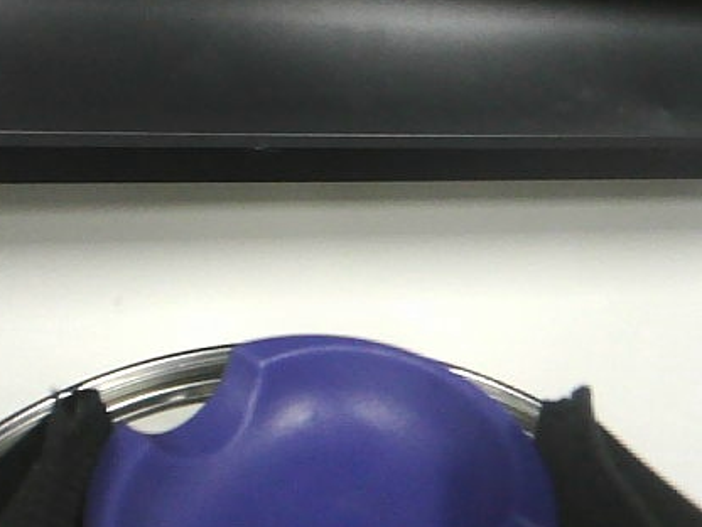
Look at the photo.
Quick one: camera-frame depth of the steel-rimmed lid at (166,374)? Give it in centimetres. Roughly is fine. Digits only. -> 18
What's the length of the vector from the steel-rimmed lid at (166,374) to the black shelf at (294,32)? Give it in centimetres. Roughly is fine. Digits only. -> 23
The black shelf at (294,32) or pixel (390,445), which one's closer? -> pixel (390,445)
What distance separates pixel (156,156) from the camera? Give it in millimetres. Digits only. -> 340
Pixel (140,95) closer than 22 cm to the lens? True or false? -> False
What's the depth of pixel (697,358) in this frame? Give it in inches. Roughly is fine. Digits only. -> 21
